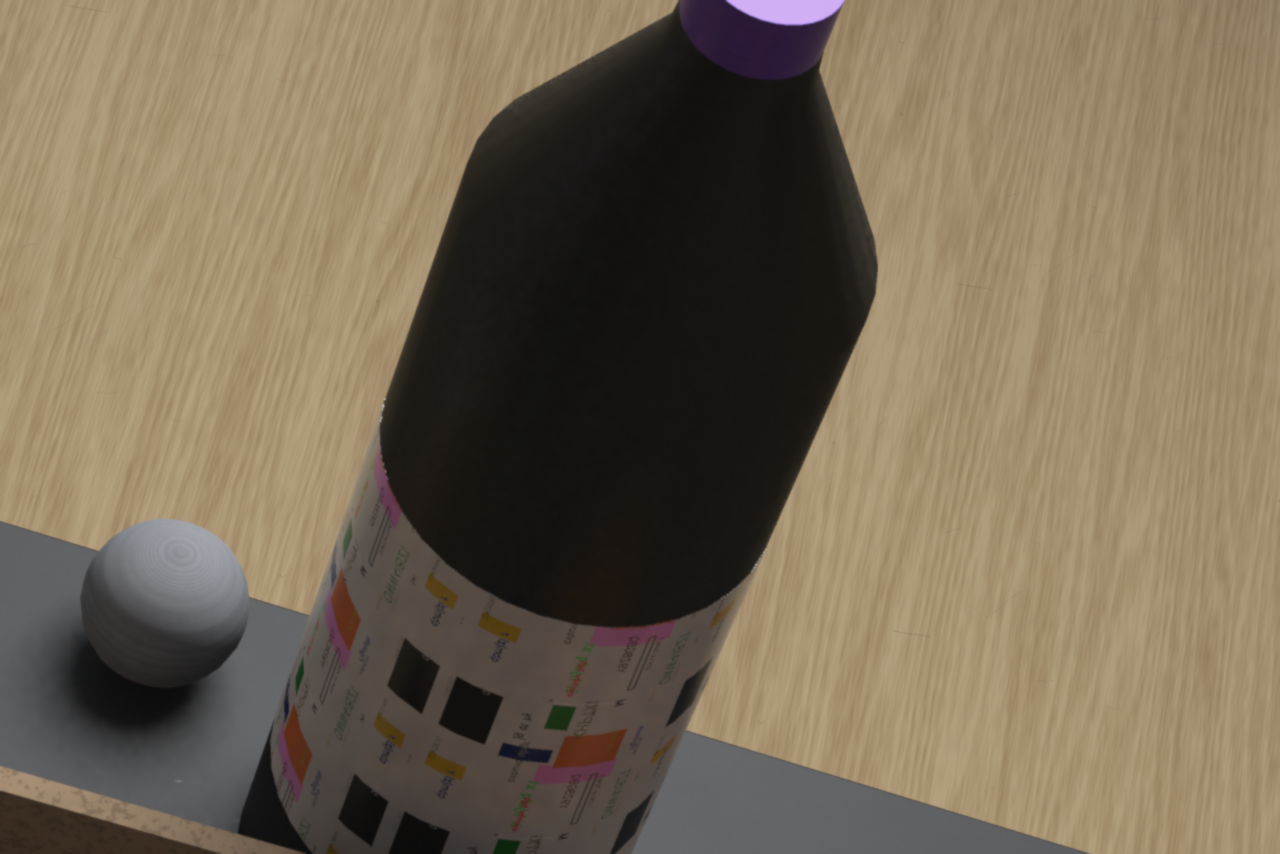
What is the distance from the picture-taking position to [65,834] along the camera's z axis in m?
1.219

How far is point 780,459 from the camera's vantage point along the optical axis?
1.154 m

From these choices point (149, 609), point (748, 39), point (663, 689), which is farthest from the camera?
point (149, 609)

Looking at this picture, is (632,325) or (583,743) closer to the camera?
(632,325)

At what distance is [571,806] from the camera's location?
123.0 cm

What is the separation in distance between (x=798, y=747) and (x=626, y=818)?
1.038 meters

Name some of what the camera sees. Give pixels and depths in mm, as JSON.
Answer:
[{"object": "ball", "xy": [164, 603], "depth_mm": 1304}]

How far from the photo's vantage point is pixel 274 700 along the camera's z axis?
1340mm

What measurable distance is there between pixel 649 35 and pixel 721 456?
0.089 m

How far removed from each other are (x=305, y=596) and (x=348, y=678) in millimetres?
1048

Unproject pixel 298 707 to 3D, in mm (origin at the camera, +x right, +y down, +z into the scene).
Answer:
(-76, 63, 1255)

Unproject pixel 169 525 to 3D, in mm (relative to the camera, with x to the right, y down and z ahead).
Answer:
(-111, 23, 1317)

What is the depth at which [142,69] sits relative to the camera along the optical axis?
2.431 metres

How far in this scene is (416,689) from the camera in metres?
1.207

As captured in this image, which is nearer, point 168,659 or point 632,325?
point 632,325

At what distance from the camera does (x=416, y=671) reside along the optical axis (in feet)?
3.948

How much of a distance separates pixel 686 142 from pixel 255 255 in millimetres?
1291

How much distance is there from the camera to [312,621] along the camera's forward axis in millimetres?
1247
